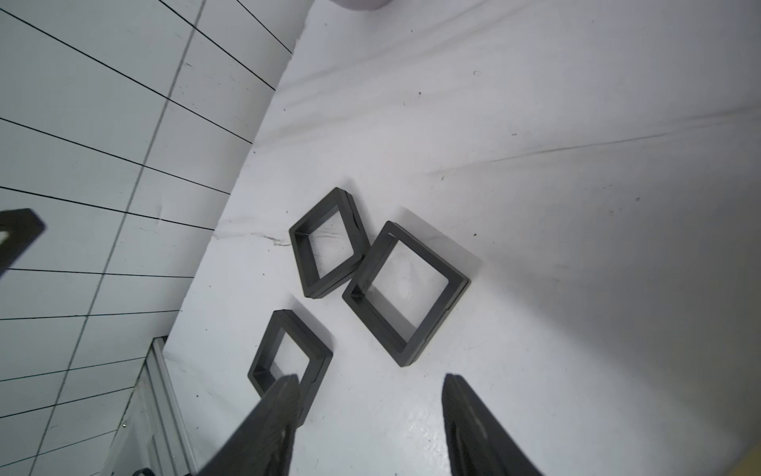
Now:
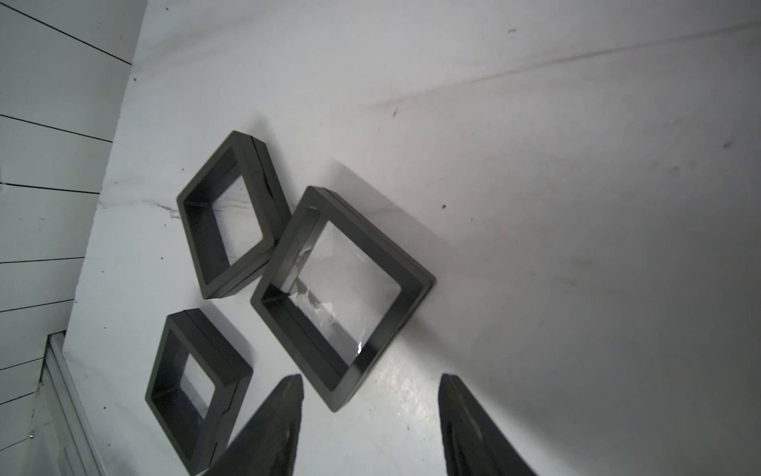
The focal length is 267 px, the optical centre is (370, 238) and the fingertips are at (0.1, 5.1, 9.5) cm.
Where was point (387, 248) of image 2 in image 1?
[441, 259]
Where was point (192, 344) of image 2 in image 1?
[292, 330]
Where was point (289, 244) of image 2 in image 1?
[371, 258]
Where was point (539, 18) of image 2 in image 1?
[530, 129]
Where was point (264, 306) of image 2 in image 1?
[352, 299]
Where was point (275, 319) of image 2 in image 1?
[360, 308]
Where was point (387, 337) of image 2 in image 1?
[437, 316]
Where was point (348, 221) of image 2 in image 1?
[414, 242]
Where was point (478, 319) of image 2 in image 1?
[500, 304]
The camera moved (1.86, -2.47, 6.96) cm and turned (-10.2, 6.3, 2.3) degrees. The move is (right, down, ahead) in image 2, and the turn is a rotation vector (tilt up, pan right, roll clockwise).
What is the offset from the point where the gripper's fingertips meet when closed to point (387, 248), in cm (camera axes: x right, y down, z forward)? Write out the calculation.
Match in image 1: (441, 259)
Lens distortion: small
With the camera's turn undone = (441, 259) rotated by (10.2, -6.3, -2.3) degrees = (410, 209)
Parallax in y = 209 − 248 = -39 px
Pixels from centre = 209 − 238 = -29 px
Depth = (focal length × move down − pixels from centre × move ahead) / parallax = (267 × (-2.47) − (-29) × 6.96) / (-39) = (-659.49 − (-201.84)) / (-39) = -457.65 / (-39) = 11.7 cm
Right of the camera = (x − centre x) × depth / focal length = (387 − 370) × 11.7 / 267 = 0.7 cm
Down from the camera = (y − centre y) × depth / focal length = (248 − 238) × 11.7 / 267 = 0.4 cm
Offset = (right, down, depth) − fingertips = (0.7, 0.4, 11.7) − (0.1, 5.1, 9.5) = (0.6, -4.7, 2.2) cm
Between the fingers? no
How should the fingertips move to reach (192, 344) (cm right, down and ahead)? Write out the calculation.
Match in image 1: (292, 330)
Lens distortion: small
With the camera's turn undone = (292, 330) rotated by (10.2, -6.3, -2.3) degrees = (266, 285)
Parallax in x = 266 − 192 = 74 px
Pixels from centre = 266 − 370 = -104 px
Depth = (focal length × move right − pixels from centre × move ahead) / parallax = (267 × 1.86 − (-104) × 6.96) / 74 = (496.62 − (-723.84)) / 74 = 1220.46 / 74 = 16.5 cm
Right of the camera ≈ -11.1 cm
Down from the camera ≈ 6.1 cm
Offset = (right, down, depth) − fingertips = (-11.1, 6.1, 16.5) − (0.1, 5.1, 9.5) = (-11.2, 1.0, 7.0) cm
Between the fingers? no
